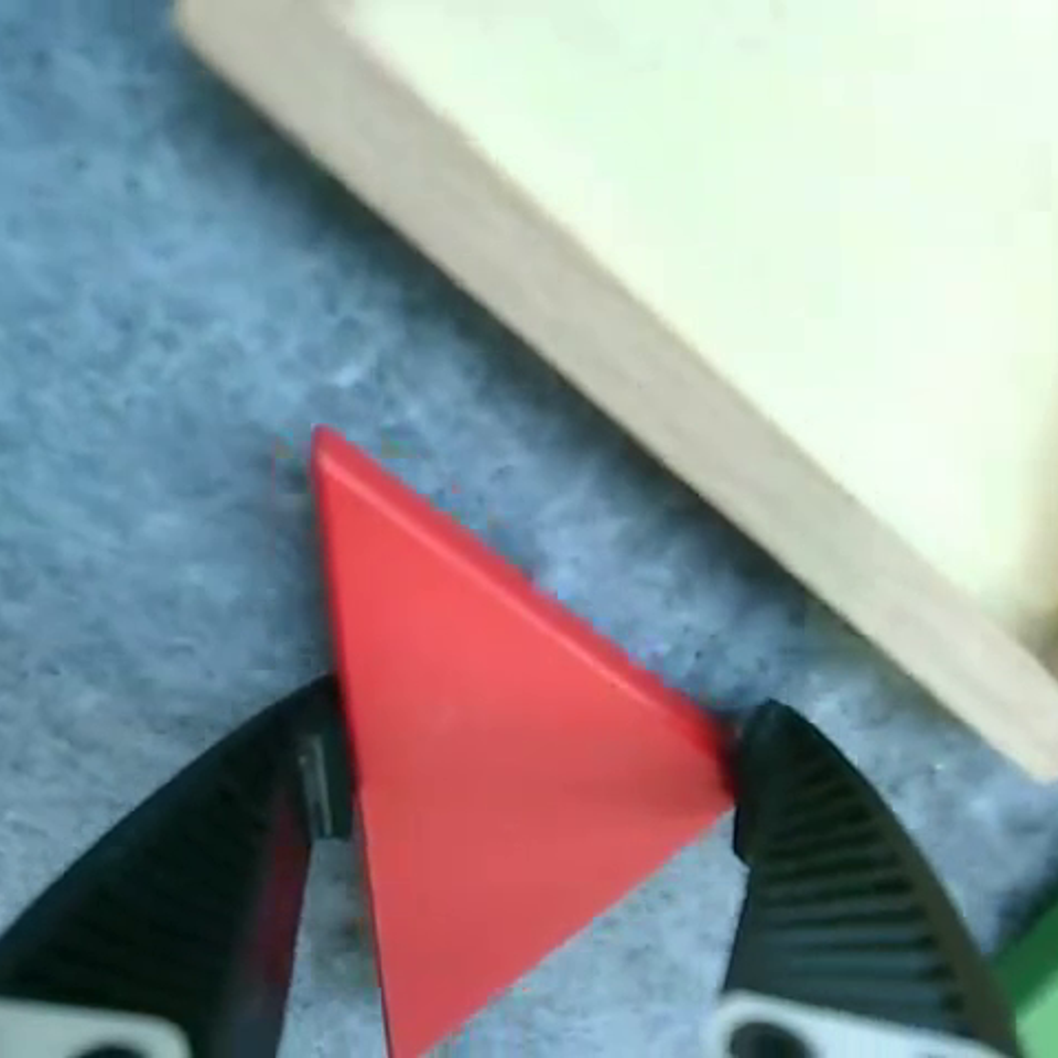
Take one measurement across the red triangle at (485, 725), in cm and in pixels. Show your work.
Actual size ≈ 3.7 cm
Edge pixels: (353, 744), (685, 699)
Size in the image = √((685 − 353)² + (744 − 699)²) = 335 px
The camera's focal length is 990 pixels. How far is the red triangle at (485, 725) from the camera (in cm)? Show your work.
Depth = focal length × actual size / size in the image = 990 × 3.7 / 335 = 10.9 cm
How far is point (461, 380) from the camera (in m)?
0.098
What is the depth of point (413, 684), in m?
0.104
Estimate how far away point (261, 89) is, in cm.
7.7
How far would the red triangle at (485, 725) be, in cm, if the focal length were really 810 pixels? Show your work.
Depth = focal length × actual size / size in the image = 810 × 3.7 / 335 = 8.9 cm
